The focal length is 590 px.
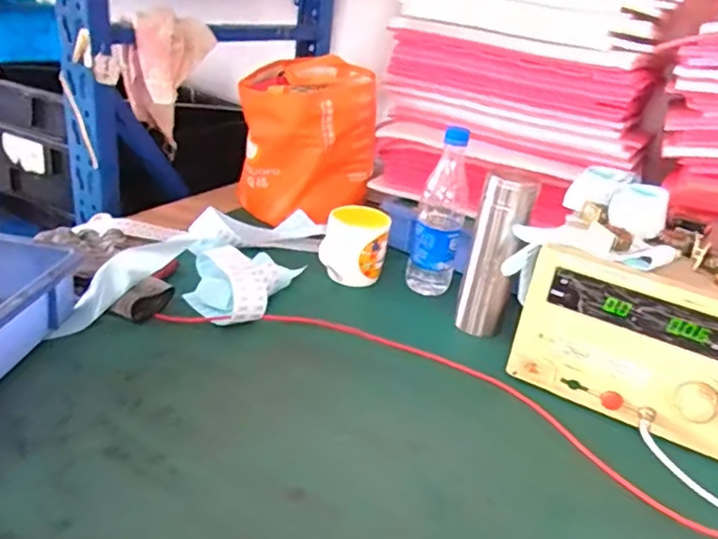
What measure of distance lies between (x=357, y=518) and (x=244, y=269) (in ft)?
1.072

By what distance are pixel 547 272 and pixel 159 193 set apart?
72.5cm

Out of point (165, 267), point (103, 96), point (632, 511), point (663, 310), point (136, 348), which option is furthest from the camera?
point (103, 96)

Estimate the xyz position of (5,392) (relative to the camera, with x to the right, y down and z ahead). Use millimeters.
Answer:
(-327, 114, 548)

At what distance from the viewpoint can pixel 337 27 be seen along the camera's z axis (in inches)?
49.03

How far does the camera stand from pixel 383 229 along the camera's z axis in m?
0.796

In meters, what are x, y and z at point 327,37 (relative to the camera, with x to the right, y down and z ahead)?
(-0.066, -0.491, 1.251)

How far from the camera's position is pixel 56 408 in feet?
1.728

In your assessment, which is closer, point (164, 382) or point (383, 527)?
point (383, 527)

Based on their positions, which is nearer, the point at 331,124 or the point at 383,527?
the point at 383,527

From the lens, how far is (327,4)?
1218 millimetres

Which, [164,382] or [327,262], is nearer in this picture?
[164,382]

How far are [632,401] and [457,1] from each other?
638 millimetres

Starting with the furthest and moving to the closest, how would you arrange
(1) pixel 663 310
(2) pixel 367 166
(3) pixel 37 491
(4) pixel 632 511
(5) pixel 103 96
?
1. (2) pixel 367 166
2. (5) pixel 103 96
3. (1) pixel 663 310
4. (4) pixel 632 511
5. (3) pixel 37 491

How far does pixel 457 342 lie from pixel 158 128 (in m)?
0.650

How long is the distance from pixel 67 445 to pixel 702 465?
569mm

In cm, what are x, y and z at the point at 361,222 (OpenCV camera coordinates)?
(0.4, -6.3, 79.2)

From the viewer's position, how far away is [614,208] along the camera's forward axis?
66.2cm

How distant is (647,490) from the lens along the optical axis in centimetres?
53.1

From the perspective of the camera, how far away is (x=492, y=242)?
2.301ft

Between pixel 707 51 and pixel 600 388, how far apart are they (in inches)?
16.93

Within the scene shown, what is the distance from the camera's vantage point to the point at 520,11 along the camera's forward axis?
2.903ft

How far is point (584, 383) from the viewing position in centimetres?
62.9
